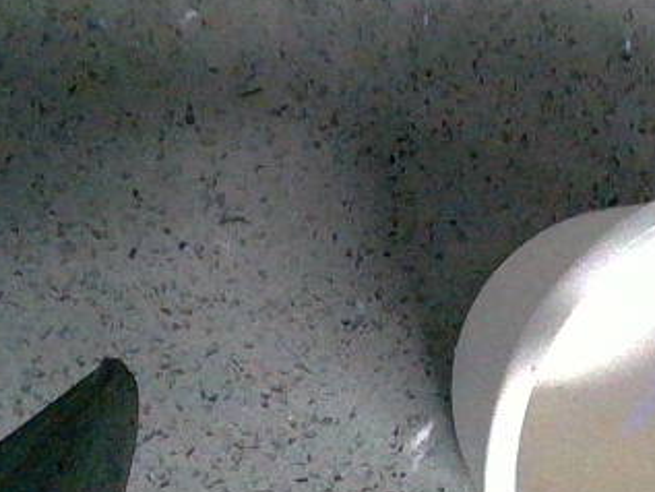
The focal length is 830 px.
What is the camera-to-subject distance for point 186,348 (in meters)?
0.203

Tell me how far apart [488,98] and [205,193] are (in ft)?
0.238

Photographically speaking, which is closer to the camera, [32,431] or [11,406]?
[32,431]

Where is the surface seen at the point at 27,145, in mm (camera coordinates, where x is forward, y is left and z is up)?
(202, 71, 24)

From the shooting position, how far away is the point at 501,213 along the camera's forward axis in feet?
0.659

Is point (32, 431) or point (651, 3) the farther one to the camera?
point (651, 3)

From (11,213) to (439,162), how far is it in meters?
0.104

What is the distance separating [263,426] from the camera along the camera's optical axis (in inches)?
7.99

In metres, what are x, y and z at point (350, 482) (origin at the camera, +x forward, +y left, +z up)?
(0.202, -0.006, -0.057)

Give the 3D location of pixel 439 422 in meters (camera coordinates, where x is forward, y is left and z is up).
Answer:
(0.202, -0.028, -0.043)

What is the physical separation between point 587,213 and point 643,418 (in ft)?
0.176

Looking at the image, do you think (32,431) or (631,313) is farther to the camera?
(631,313)

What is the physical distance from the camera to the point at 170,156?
202 millimetres

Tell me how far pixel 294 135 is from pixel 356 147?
1.5 centimetres

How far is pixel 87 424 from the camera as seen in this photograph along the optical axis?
0.089m

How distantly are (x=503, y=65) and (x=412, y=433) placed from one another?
0.304 ft

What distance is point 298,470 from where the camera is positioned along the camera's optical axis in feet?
0.664

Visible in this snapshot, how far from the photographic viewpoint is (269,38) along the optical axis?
20.0 centimetres

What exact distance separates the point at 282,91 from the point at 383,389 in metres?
0.076

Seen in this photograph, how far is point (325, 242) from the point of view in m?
0.201

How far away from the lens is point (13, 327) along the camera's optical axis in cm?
20.5
